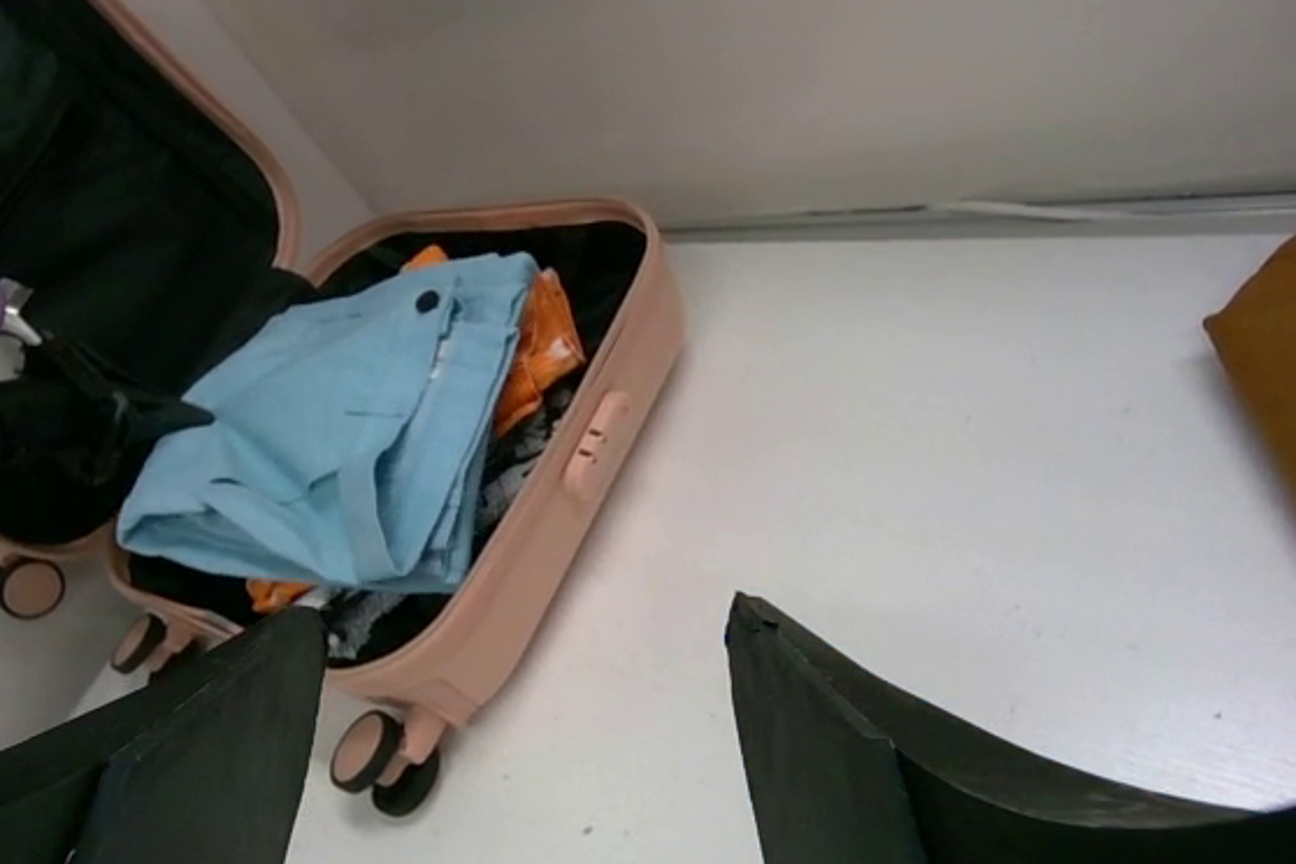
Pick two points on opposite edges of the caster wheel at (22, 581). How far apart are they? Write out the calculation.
Physical size: about 5.2 cm
Edge pixels: (22, 558), (22, 618)
Size in the image = 618 - 558 = 60 px
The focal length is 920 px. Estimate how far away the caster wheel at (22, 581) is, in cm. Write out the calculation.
Distance = focal length * physical size / size in the image = 920 * 5.2 / 60 = 79.7 cm
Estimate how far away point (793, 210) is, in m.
0.787
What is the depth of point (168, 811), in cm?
9.1
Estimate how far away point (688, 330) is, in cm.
74.2
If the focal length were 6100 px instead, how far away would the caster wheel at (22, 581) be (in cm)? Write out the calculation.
Distance = focal length * physical size / size in the image = 6100 * 5.2 / 60 = 528.7 cm
